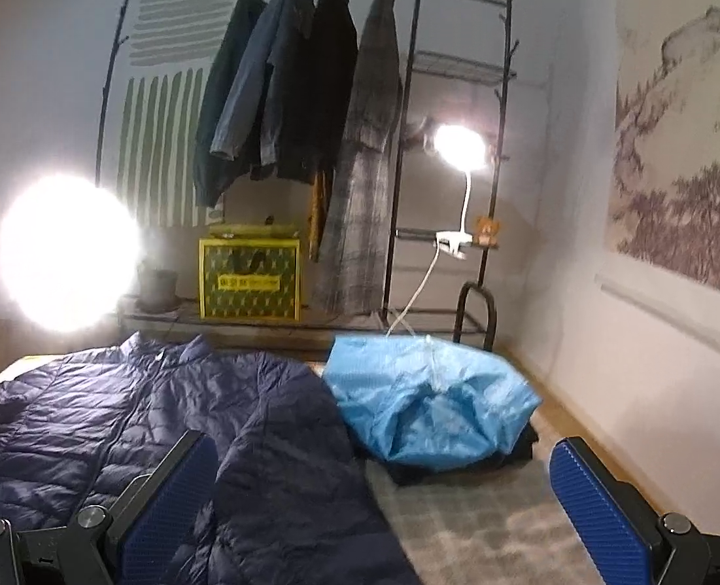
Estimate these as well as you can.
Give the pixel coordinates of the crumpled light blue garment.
[430, 405]

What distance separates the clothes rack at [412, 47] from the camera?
Approximately 115.9 cm.

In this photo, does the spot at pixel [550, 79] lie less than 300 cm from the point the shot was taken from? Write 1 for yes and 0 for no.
1

